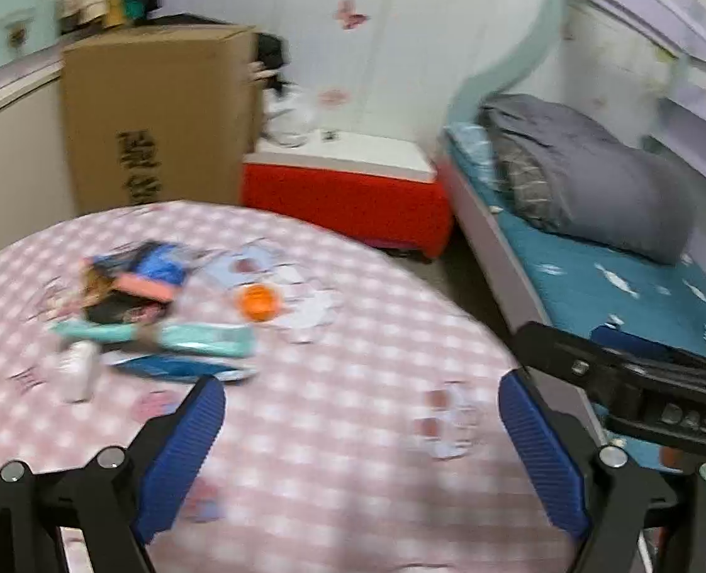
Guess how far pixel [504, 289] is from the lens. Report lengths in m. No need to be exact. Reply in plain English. In this image, the depth of pixel [504, 289] is roughly 1.04 metres.
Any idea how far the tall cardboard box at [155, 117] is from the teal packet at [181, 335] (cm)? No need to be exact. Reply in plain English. The 3D distance between the tall cardboard box at [155, 117] and the teal packet at [181, 335] comes to 72 centimetres.
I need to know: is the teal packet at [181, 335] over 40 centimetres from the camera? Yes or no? no
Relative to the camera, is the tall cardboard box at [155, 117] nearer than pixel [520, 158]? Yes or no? yes
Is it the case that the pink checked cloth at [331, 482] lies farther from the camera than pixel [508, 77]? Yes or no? no
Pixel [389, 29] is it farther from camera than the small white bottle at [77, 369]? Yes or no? yes
